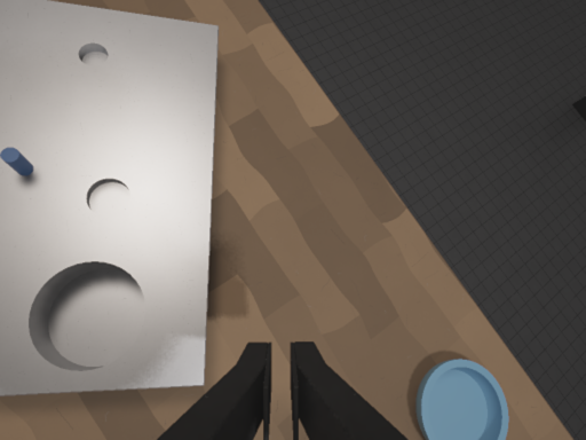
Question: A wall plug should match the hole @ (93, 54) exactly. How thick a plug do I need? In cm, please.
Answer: 1.5 cm.

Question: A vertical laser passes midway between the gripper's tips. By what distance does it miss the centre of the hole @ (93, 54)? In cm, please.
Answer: 19.1 cm.

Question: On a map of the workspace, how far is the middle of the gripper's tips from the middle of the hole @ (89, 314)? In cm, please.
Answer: 8.5 cm.

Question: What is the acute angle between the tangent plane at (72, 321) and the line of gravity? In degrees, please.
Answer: 90 degrees.

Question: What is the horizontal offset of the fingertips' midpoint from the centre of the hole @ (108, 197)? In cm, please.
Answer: 11.3 cm.

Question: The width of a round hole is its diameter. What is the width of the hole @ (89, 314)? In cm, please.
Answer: 5.0 cm.

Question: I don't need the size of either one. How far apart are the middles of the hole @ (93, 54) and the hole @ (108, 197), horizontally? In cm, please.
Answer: 8.7 cm.

